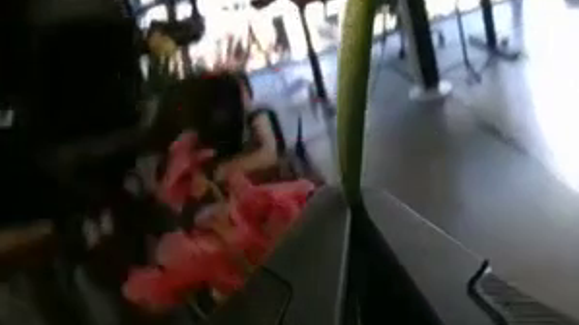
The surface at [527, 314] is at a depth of 66 millimeters.
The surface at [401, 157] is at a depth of 3484 millimeters.
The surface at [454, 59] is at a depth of 4456 millimeters.
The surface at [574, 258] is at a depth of 2315 millimeters.
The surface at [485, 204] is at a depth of 2811 millimeters.
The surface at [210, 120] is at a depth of 387 millimeters.
